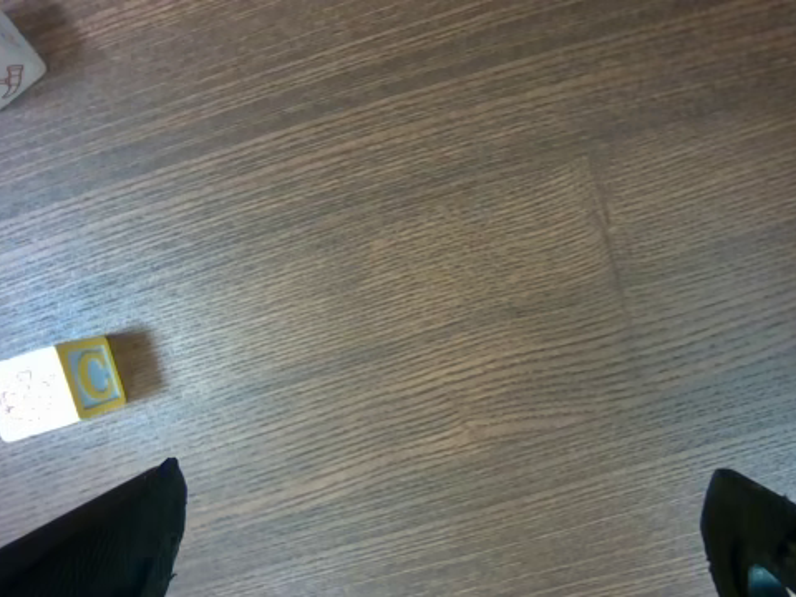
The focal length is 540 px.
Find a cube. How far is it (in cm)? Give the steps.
Pixel: (53, 387)
Edges: (41, 348), (64, 425)
Apparent size = √((64 − 41)² + (425 − 348)²) = 80 px
Actual size ≈ 2.9 cm
Depth = focal length × actual size ÷ apparent size = 540 × 2.9 ÷ 80 = 19.6 cm
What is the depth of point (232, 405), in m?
0.224
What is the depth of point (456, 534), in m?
0.225
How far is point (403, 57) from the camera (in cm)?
21.9
